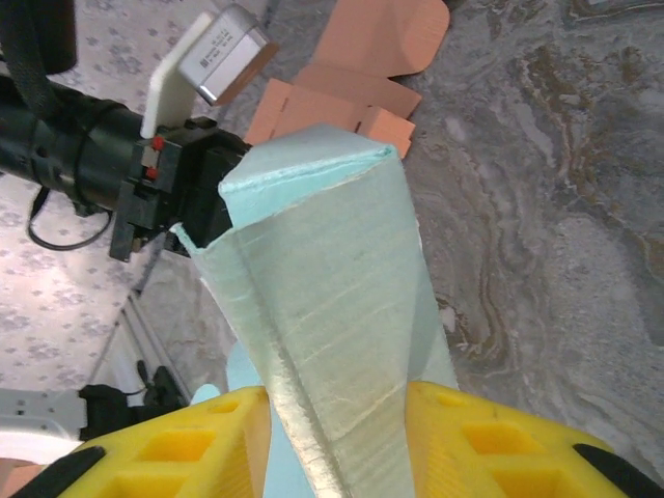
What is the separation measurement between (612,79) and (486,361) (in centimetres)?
23.7

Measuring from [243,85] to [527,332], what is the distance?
25.9 centimetres

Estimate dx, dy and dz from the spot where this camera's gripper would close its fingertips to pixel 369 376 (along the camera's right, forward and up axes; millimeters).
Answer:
(7, 1, 6)

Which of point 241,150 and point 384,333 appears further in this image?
point 241,150

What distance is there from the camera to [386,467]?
0.102m

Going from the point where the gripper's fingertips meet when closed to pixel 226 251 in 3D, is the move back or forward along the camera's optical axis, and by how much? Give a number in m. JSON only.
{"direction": "back", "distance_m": 0.020}

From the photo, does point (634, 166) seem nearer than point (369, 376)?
No

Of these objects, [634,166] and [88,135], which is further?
[634,166]

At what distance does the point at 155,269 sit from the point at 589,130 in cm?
67.6

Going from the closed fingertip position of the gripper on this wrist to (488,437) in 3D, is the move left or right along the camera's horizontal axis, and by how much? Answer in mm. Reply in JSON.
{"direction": "right", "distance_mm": 27}

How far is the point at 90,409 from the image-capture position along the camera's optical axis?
0.455 metres

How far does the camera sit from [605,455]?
0.197 feet

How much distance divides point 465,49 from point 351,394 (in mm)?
406

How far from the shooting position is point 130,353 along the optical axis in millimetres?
712

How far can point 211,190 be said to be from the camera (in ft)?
0.691

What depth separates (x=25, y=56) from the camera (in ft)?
0.587

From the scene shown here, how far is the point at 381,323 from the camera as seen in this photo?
0.094 m

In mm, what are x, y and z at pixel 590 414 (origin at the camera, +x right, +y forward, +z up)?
(170, 265, -109)

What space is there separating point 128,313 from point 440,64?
2.220 feet

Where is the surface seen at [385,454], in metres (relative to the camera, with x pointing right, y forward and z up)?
(0.013, 0.101, -0.052)

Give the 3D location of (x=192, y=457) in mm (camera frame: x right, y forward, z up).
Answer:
(-26, 73, -38)

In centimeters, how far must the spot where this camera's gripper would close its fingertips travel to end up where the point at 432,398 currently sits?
2.3

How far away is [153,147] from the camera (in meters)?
0.185

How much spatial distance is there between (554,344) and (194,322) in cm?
48.1

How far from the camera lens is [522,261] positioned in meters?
0.317

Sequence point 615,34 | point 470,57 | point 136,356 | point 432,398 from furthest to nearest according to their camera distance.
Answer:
point 136,356
point 470,57
point 615,34
point 432,398

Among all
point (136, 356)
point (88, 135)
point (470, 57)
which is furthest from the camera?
point (136, 356)
